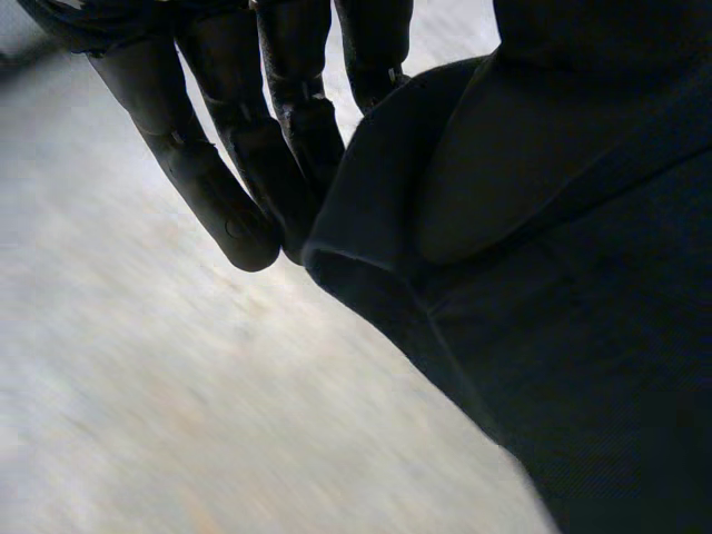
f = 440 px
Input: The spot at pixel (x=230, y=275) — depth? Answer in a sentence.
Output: From where the picture was taken, the spot at pixel (x=230, y=275) is about 23.7 inches away.
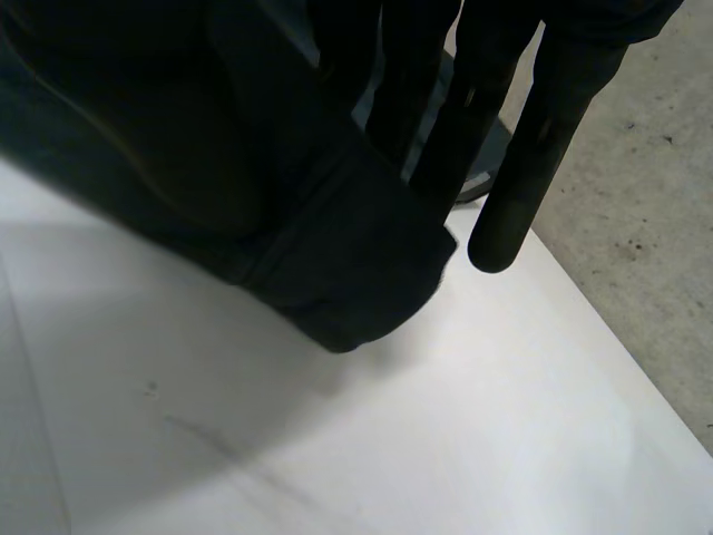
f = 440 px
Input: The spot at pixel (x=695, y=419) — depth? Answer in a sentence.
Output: From where the picture was taken, the spot at pixel (x=695, y=419) is about 18.0 inches away.
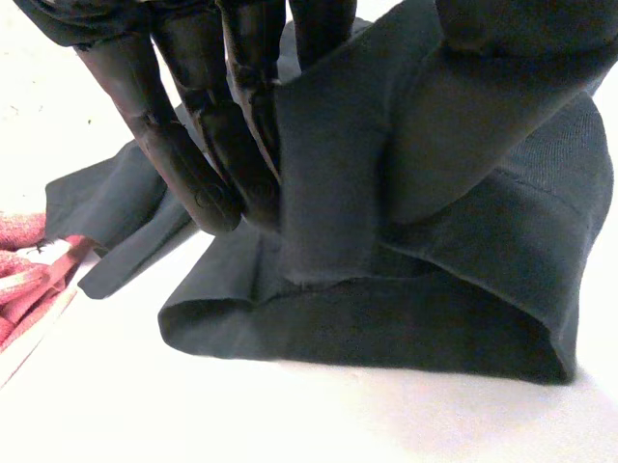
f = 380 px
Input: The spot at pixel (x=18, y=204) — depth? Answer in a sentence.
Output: From where the picture was taken, the spot at pixel (x=18, y=204) is about 24.0 inches away.
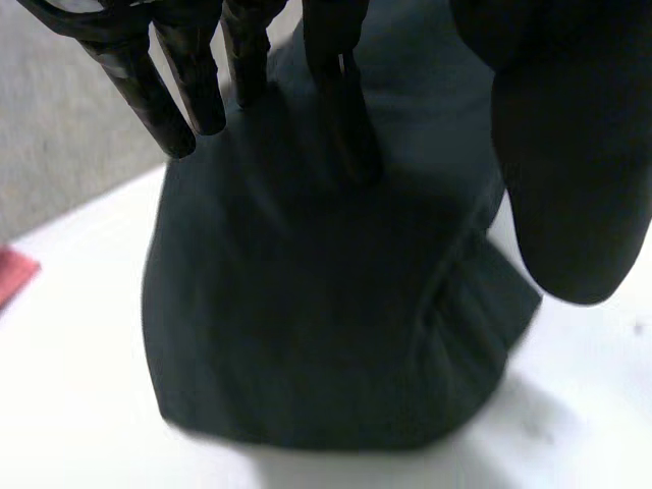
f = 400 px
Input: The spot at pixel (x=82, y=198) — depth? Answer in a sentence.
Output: From where the picture was taken, the spot at pixel (x=82, y=198) is about 25.4 inches away.
